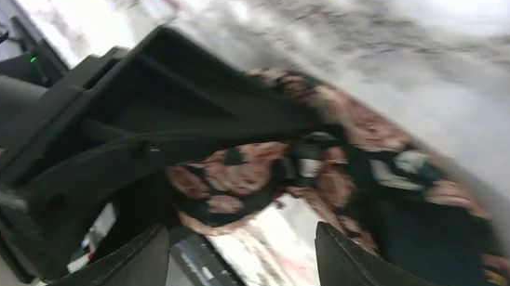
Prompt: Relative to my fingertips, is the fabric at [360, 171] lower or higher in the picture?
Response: higher

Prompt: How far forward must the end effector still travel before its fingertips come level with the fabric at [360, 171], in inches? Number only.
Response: 1.0

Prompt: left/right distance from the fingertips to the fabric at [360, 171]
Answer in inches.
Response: 2.0 right

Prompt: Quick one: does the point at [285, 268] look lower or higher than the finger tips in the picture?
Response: lower

